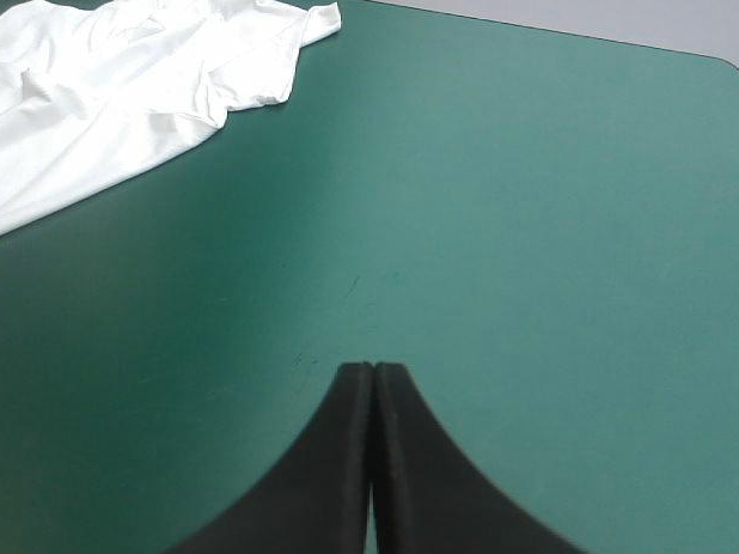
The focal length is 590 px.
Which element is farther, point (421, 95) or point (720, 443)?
point (421, 95)

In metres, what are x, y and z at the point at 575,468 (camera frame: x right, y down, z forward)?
(0.148, 0.137, 0.436)

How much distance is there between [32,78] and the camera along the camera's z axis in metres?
0.574

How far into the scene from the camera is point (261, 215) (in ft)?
1.779

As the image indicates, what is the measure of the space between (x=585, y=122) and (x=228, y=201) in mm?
381

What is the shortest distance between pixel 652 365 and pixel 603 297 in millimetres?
67

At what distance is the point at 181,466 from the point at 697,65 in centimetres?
69.1

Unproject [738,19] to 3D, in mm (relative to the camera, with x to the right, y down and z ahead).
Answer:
(465, -324, 738)

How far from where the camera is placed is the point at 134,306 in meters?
0.488

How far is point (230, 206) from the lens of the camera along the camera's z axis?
1.796 ft

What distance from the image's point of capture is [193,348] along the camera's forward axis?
1.544ft

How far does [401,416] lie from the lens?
0.314 ft

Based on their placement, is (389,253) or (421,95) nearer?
(389,253)

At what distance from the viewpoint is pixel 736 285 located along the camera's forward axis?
0.525m

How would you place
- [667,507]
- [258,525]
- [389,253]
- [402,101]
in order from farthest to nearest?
[402,101] > [389,253] > [667,507] > [258,525]

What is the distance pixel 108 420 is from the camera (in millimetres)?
438

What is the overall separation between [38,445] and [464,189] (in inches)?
16.16

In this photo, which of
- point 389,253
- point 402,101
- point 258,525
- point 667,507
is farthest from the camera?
point 402,101

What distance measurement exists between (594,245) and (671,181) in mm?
124

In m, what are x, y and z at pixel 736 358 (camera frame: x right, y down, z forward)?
(0.296, 0.065, 0.488)

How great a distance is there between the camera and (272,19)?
68.8cm

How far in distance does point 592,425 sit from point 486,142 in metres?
0.295

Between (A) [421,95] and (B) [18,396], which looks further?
(A) [421,95]
